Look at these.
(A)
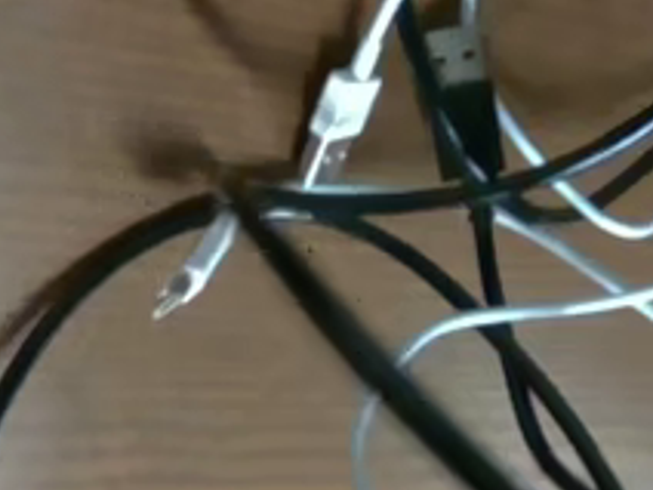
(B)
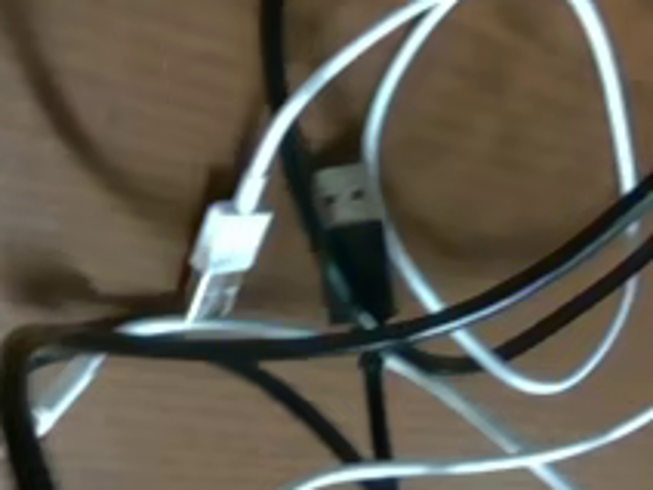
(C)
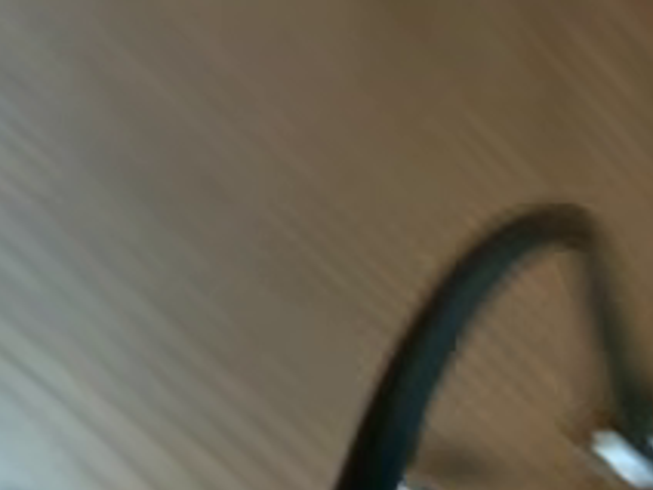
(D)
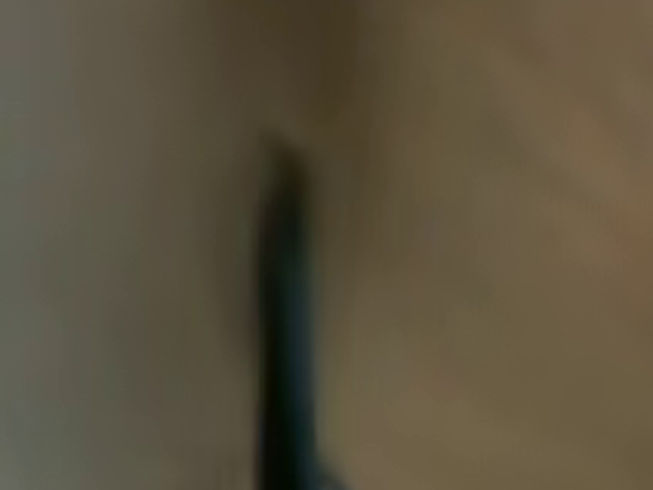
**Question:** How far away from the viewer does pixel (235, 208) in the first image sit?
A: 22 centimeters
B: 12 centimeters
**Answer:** A

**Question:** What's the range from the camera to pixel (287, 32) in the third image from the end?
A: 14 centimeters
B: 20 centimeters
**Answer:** B

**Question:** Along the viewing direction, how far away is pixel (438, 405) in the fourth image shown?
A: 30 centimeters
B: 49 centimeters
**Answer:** A

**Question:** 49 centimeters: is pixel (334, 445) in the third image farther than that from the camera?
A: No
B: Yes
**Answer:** A

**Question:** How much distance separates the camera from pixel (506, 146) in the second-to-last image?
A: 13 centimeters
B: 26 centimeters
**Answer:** B

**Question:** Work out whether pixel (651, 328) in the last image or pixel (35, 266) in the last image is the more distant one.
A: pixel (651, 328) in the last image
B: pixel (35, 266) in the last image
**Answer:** A

